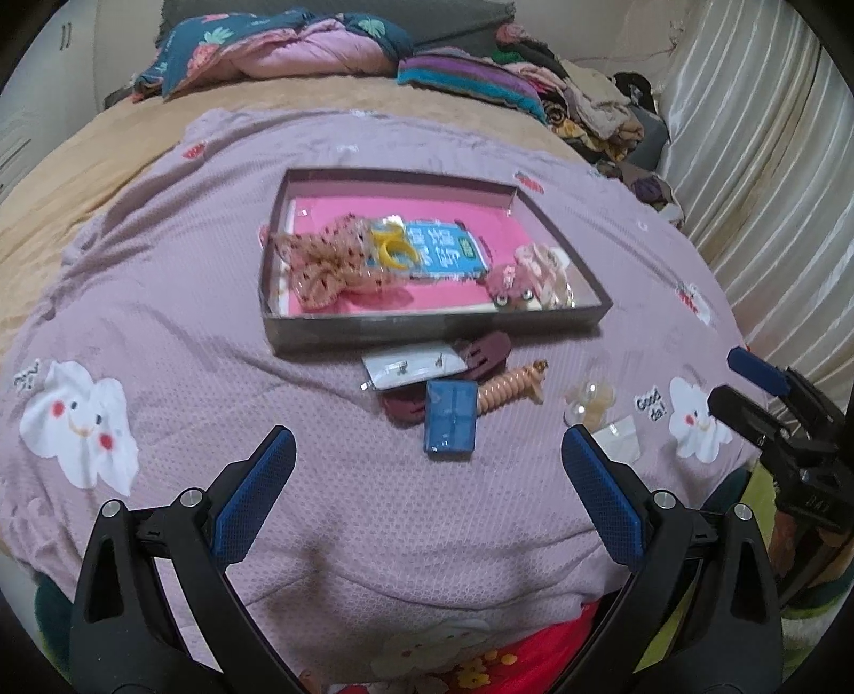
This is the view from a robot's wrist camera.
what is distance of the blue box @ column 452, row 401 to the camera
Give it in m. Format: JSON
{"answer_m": 0.194}
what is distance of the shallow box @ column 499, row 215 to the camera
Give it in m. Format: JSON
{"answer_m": 0.407}
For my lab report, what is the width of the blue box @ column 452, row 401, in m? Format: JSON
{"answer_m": 0.031}
